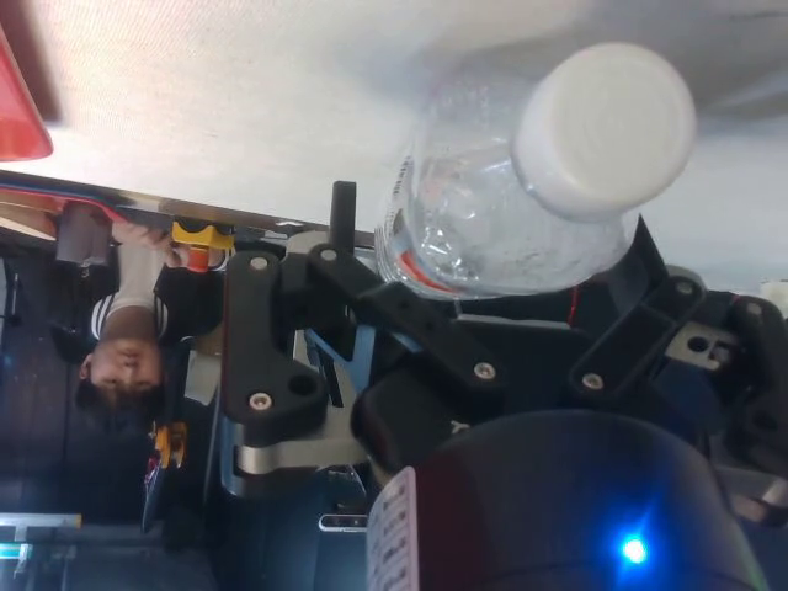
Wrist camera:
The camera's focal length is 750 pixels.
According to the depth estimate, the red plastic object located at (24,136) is 0.359m from the camera.
